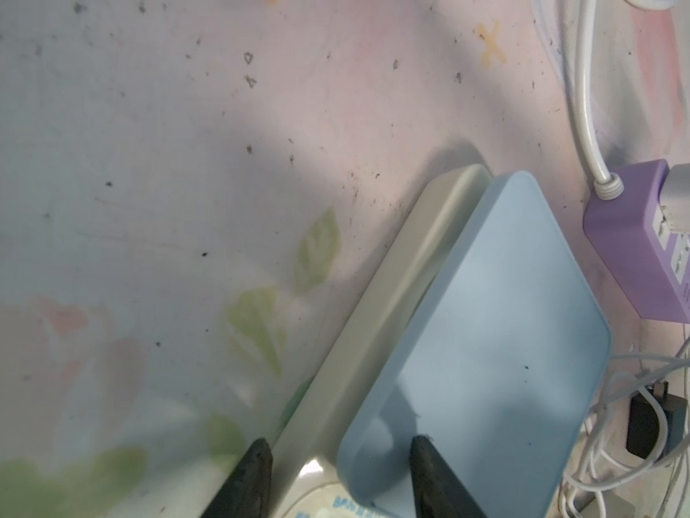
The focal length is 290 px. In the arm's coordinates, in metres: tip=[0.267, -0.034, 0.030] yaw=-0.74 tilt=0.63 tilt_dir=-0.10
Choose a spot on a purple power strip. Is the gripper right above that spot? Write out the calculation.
Purple power strip: pixel (653, 261)
Spot straight below the gripper: (340, 441)
Gap right in the picture ≈ 0.238 m
Gap up in the picture ≈ 0.048 m
Picture right, in the arm's axes = (cos(yaw), sin(yaw)) = (cos(-0.74), sin(-0.74)) = (0.738, -0.674)
Picture up, in the arm's axes = (-sin(yaw), cos(yaw)) = (0.674, 0.738)
Move = gap right × picture right + gap up × picture up = 0.238 × (0.738, -0.674) + 0.048 × (0.674, 0.738) = (0.208, -0.125) m
Goal = tip + move = (0.267, -0.034) + (0.208, -0.125) = (0.475, -0.159) m
Distance to move = √(0.208² + (-0.125)²) = 0.243 m
Lined up (within 0.02 m)? 0.243 ≥ 0.02, so no
